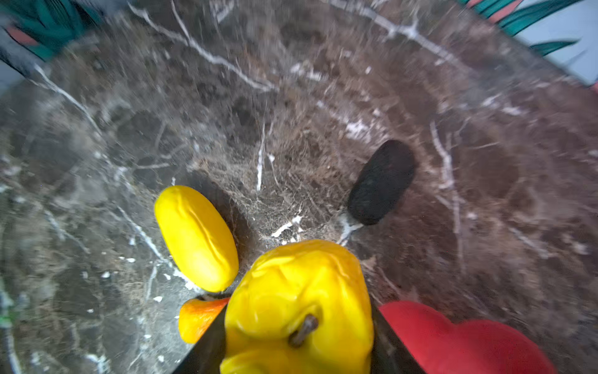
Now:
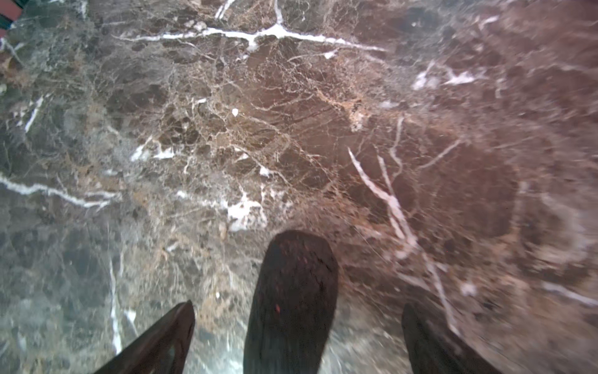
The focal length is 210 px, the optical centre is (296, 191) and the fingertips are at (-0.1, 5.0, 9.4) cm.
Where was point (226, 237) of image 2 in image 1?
[341, 139]
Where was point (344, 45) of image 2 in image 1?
[449, 61]
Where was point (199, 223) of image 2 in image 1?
[327, 125]
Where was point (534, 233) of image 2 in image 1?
[517, 203]
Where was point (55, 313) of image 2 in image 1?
[222, 139]
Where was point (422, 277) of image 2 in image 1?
[449, 201]
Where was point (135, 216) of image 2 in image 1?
[286, 105]
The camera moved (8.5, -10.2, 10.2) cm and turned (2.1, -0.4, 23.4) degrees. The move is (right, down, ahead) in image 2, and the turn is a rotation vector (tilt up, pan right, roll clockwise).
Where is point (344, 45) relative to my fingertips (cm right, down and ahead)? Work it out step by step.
Same point in image 1: (449, 61)
Lens distortion: small, but non-square pixels can throw off triangulation
Depth by eye ≈ 18.2 cm
Right of the camera ≈ 4.2 cm
Down from the camera ≈ -11.9 cm
Offset = (right, down, depth) - fingertips = (4.2, -11.9, 18.2) - (-0.1, 5.0, 9.4) = (4.3, -16.9, 8.8) cm
If I closed now, would that point be between the fingertips? no
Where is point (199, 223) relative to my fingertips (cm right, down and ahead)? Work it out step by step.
Same point in image 1: (327, 125)
Lens distortion: small
Without the rotation = (327, 125) rotated by (-2.1, 0.4, -23.4) degrees = (301, 126)
Disparity in x = 301 - 199 = 102 px
Pixels from centre = 301 - 296 = 5 px
Depth = (focal length * move right - pixels from centre * move ahead) / disparity = (210 * 8.5 - 5 * 10.2) / 102 = (1785 - 51) / 102 = 1734 / 102 = 17.0 cm
Right of the camera ≈ -7.8 cm
Down from the camera ≈ 2.4 cm
Offset = (right, down, depth) - fingertips = (-7.8, 2.4, 17.0) - (-0.1, 5.0, 9.4) = (-7.7, -2.6, 7.6) cm
If I closed now, would that point be between the fingertips? no
